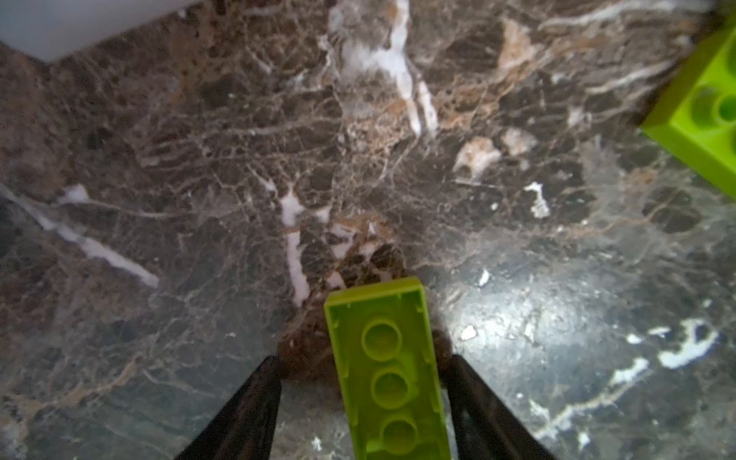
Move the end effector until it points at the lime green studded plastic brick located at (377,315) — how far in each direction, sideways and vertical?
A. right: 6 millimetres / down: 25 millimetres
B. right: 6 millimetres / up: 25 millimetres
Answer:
B.
